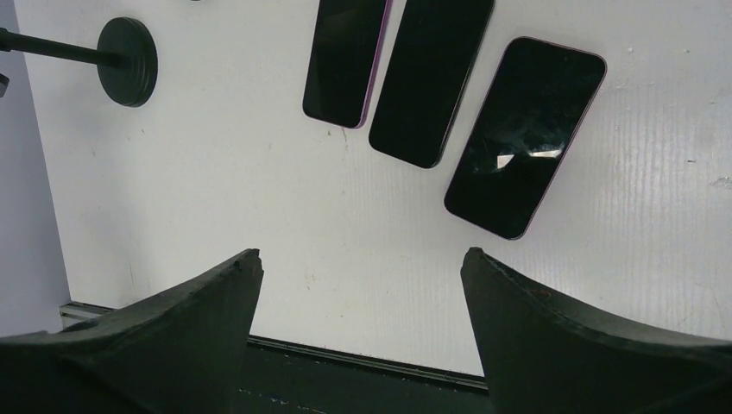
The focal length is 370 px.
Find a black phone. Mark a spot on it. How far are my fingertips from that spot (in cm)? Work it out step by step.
Where the fingertips would meet: pixel (363, 254), depth ~ 14.9 cm
Black phone: pixel (443, 25), depth ~ 30.0 cm
Ahead = object depth - fingertip depth = 30.0 - 14.9 = 15.1 cm
Right of the fingertips ~ 6.3 cm
Down from the fingertips ~ -16.8 cm
Straight-line distance = sqrt(ahead**2 + right**2 + down**2) = sqrt(15.1**2 + 6.3**2 + (-16.8)**2) = 23.5 cm
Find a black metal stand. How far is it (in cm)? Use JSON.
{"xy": [123, 56], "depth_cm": 48.5}
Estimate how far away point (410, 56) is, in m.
0.317
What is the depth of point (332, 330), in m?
0.407
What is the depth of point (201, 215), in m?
0.479
